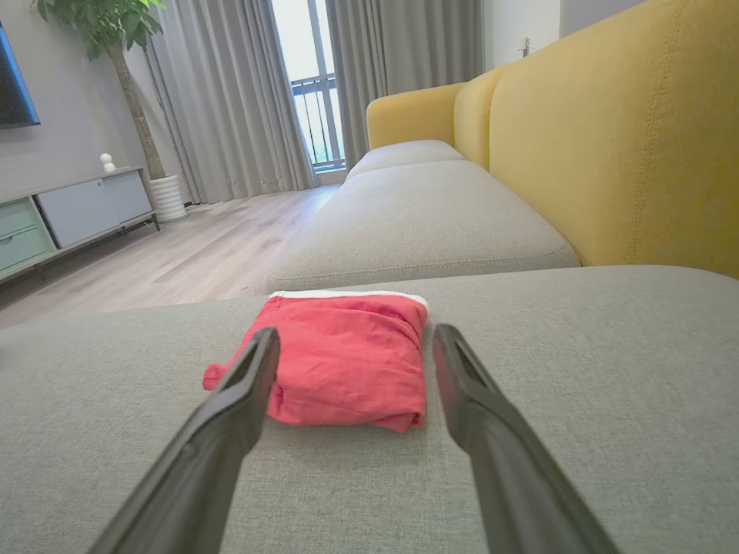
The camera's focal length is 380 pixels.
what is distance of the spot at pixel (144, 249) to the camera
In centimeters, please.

245.0 centimeters

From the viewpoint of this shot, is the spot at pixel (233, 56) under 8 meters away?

Yes

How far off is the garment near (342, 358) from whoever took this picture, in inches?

9.7 inches

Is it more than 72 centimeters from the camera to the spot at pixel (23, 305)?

Yes

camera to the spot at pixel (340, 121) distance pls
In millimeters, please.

3678 millimeters

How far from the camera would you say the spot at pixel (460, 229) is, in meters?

0.694 meters

